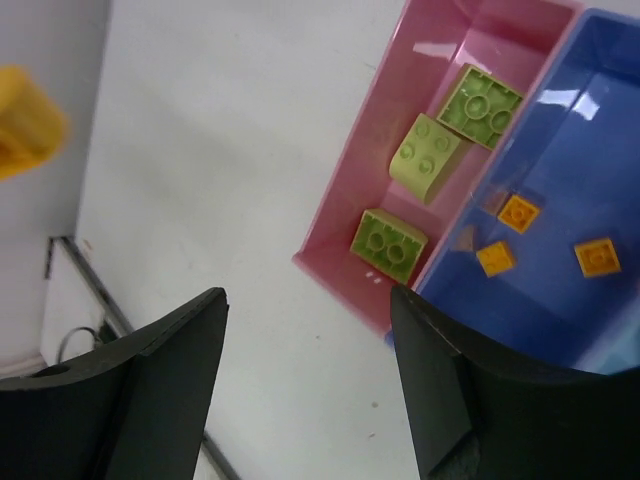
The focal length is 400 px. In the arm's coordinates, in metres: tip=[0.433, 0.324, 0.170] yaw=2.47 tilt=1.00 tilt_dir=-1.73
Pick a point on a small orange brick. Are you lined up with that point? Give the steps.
Small orange brick: at (596, 255)
Going straight down, the gripper lands at: (442, 261)
Gap right in the image ≈ 0.085 m
Gap up in the image ≈ 0.009 m
Image right, in the arm's axes = (cos(yaw), sin(yaw)) = (cos(2.47), sin(2.47)) = (-0.783, 0.622)
Image up, in the arm's axes = (-sin(yaw), cos(yaw)) = (-0.622, -0.783)
Move = gap right × image right + gap up × image up = 0.085 × (-0.783, 0.622) + 0.009 × (-0.622, -0.783) = (-0.072, 0.046) m
New position = tip + move = (0.433, 0.324) + (-0.072, 0.046) = (0.361, 0.370) m
Length of the move = √((-0.072)² + 0.046²) = 0.085 m
Lined up (within 0.02 m)? 0.085 ≥ 0.02, so no
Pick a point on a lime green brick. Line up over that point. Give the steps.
Lime green brick: at (387, 242)
Going straight down, the gripper lands at: (442, 261)
Gap right in the image ≈ -0.028 m
Gap up in the image ≈ 0.013 m
Image right, in the arm's axes = (cos(yaw), sin(yaw)) = (cos(2.47), sin(2.47)) = (-0.783, 0.622)
Image up, in the arm's axes = (-sin(yaw), cos(yaw)) = (-0.622, -0.783)
Move = gap right × image right + gap up × image up = -0.028 × (-0.783, 0.622) + 0.013 × (-0.622, -0.783) = (0.014, -0.028) m
New position = tip + move = (0.433, 0.324) + (0.014, -0.028) = (0.447, 0.296) m
Length of the move = √(0.014² + (-0.028)²) = 0.031 m
Lined up already (within 0.02 m)? 0.031 ≥ 0.02, so no
